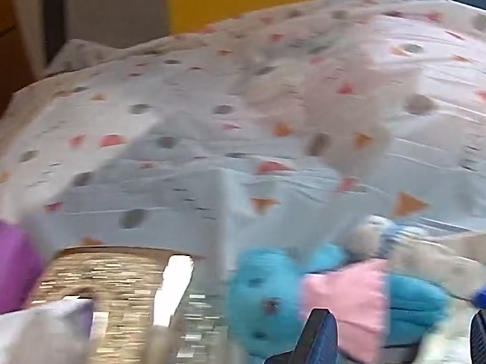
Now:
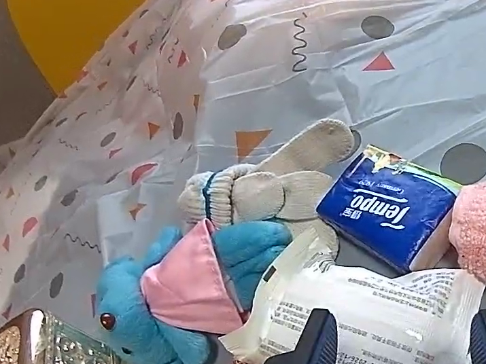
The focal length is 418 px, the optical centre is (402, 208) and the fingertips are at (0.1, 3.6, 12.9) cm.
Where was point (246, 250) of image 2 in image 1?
[418, 303]
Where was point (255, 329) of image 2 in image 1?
out of view
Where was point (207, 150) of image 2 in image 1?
[374, 194]
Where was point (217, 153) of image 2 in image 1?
[379, 200]
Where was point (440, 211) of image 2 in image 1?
out of view
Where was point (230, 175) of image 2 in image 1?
[411, 233]
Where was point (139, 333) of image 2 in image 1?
[291, 328]
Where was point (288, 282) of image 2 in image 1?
[448, 343]
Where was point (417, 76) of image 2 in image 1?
out of view
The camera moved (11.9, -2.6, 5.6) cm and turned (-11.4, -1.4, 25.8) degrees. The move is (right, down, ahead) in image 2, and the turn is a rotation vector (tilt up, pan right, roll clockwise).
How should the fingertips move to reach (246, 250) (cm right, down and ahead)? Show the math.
Match in image 1: (418, 303)
Lens distortion: small
Without the rotation = (418, 303) rotated by (11.4, 1.4, -25.8) degrees = (448, 203)
Shift in x = 448 - 246 = 202 px
Pixels from centre = 448 - 402 = 46 px
Depth = (focal length * move right - pixels from centre * move ahead) / shift = (418 * 11.9 - 46 * 5.6) / 202 = (4974.2 - 257.6) / 202 = 4716.6 / 202 = 23.3 cm
Right of the camera ~ -9.1 cm
Down from the camera ~ 2.5 cm
Offset = (right, down, depth) - fingertips = (-9.1, 2.5, 23.3) - (0.1, 3.6, 12.9) = (-9.2, -1.1, 10.4) cm
Is that point where the fingertips would close? no
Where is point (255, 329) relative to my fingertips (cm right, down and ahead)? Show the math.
Match in image 1: out of view, so can't triangulate
Estimated depth ~ 18.8 cm
Right of the camera ~ -7.1 cm
Down from the camera ~ 5.9 cm
Offset = (right, down, depth) - fingertips = (-7.1, 5.9, 18.8) - (0.1, 3.6, 12.9) = (-7.2, 2.3, 5.9) cm
Is that point where the fingertips would close? no
